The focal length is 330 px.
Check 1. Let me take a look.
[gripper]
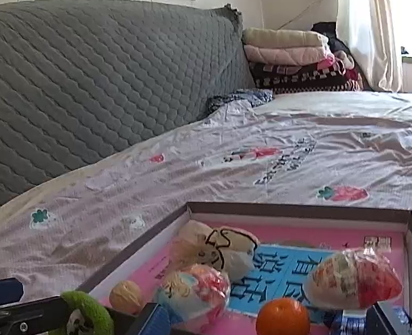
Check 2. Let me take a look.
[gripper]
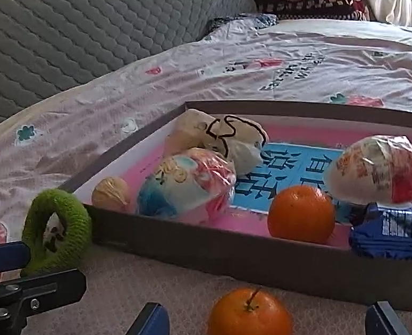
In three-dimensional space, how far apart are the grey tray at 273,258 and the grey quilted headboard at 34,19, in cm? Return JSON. {"result_cm": 89.9}
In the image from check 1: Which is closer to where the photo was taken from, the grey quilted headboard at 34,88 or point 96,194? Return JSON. {"result": "point 96,194"}
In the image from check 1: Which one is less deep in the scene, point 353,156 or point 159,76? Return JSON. {"result": "point 353,156"}
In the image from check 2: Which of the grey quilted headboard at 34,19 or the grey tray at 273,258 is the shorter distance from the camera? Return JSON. {"result": "grey tray"}
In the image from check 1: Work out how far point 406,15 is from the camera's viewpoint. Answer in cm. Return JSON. {"result_cm": 264.2}
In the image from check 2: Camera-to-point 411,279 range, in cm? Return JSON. {"result_cm": 12.3}
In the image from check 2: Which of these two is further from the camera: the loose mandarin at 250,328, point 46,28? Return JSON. {"result": "point 46,28"}
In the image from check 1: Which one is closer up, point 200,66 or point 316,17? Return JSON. {"result": "point 200,66"}
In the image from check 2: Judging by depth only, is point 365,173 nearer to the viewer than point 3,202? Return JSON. {"result": true}
